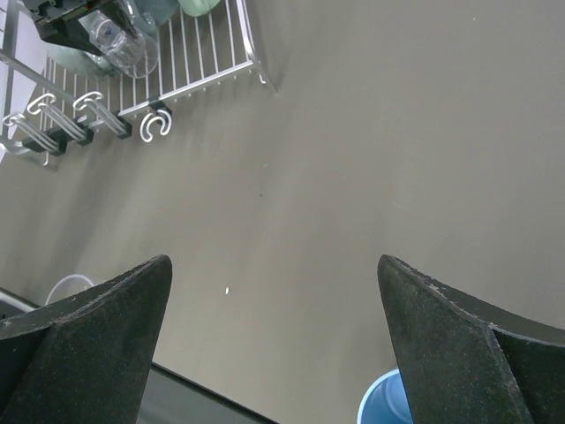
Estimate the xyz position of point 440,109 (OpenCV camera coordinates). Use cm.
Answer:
(19.3, -12.8, 41.9)

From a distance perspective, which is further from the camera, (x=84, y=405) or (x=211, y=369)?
(x=211, y=369)

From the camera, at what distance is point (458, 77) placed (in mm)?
423

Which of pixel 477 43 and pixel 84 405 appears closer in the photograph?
pixel 84 405

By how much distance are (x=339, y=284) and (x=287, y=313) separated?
7.1cm

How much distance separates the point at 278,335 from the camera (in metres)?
0.410

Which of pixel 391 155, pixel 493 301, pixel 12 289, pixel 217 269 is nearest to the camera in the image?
pixel 493 301

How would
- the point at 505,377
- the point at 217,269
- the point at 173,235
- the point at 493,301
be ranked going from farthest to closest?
the point at 173,235 → the point at 217,269 → the point at 493,301 → the point at 505,377

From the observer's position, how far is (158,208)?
1.674ft

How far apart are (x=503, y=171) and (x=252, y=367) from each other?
14.33 inches

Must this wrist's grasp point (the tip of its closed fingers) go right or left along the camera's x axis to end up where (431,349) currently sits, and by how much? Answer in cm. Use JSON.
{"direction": "right", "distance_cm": 4.6}

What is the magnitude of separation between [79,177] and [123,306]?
567mm

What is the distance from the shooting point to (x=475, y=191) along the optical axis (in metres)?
0.384

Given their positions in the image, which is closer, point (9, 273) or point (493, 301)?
point (493, 301)

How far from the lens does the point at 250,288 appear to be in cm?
43.6

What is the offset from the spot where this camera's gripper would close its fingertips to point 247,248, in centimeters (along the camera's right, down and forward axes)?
(-4.2, 2.4, 30.2)

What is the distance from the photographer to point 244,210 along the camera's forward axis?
18.35 inches

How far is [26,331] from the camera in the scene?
0.068 metres

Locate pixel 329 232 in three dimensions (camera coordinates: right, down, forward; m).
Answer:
(0.058, 0.022, 0.422)

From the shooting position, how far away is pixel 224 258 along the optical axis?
457mm

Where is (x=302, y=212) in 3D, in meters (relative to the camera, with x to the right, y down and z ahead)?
(0.025, -0.003, 0.440)

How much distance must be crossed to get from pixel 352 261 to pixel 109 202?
38.9 centimetres

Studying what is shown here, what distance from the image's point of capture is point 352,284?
0.399m

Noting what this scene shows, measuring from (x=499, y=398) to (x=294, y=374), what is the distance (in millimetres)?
357

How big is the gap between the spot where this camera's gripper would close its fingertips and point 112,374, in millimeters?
73

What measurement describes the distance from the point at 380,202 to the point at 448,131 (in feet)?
0.386

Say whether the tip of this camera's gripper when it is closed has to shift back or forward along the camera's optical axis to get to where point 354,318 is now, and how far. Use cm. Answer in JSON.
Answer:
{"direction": "forward", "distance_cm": 24.0}
